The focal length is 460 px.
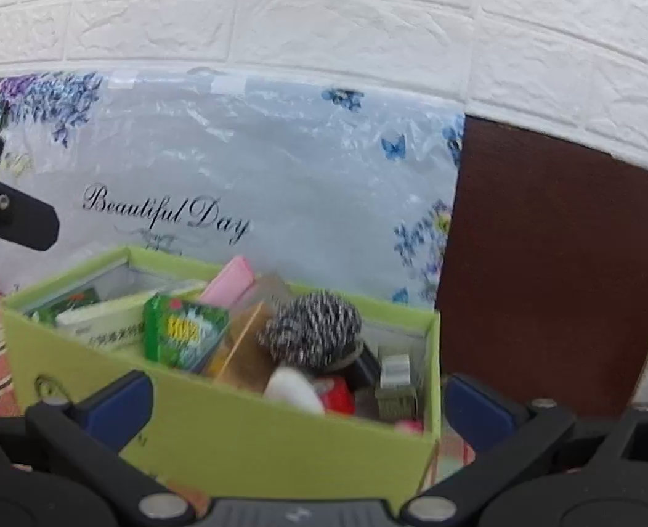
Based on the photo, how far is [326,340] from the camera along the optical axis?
25.4 cm

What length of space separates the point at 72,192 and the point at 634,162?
19.60 inches

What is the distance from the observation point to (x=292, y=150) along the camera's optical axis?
13.51 inches

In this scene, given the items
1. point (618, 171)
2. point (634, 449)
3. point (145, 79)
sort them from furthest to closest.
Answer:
point (145, 79) → point (618, 171) → point (634, 449)

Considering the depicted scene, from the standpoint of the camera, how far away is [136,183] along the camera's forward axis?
1.234ft

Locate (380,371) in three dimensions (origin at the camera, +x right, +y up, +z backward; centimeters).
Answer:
(3.3, -6.3, -26.2)

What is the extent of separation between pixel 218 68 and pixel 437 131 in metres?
0.191

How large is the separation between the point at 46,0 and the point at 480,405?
1.783 ft

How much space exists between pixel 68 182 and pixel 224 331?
23.9 cm

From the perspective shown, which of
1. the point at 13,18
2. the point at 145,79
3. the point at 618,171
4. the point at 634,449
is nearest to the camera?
the point at 634,449

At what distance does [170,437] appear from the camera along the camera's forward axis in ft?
0.761

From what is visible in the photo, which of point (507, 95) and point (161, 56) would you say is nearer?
point (507, 95)

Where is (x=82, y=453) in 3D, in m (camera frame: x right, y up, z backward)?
(-0.041, -0.033, -0.066)

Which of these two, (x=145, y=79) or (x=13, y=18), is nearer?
(x=145, y=79)

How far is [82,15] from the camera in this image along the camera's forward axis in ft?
1.223

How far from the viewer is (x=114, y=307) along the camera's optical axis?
0.909 ft

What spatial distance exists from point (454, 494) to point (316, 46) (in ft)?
1.161

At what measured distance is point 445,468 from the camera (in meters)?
0.295

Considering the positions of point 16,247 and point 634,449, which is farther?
point 16,247

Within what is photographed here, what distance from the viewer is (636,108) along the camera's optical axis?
30.2 cm

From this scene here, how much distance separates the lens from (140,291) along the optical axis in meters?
0.392

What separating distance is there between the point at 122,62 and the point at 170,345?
281 millimetres

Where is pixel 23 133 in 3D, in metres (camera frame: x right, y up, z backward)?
(-0.308, 0.136, -0.386)
